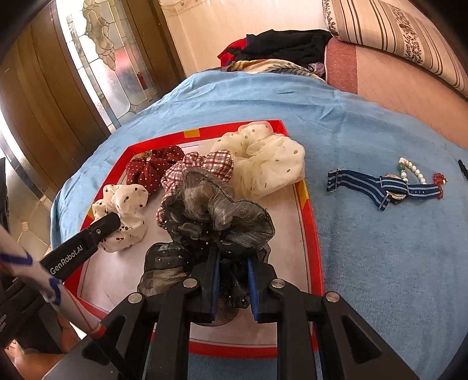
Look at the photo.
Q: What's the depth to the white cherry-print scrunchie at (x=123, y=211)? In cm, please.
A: Roughly 15.9 cm.
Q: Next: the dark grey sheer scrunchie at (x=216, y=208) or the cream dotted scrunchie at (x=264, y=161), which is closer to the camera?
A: The dark grey sheer scrunchie.
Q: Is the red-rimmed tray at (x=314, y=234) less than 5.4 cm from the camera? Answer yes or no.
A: No.
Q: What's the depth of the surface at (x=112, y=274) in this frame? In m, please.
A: Roughly 0.156 m.
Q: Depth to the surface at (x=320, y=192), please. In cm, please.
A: Roughly 17.9 cm.
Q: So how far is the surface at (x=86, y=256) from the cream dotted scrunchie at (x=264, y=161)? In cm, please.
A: Roughly 16.6 cm.
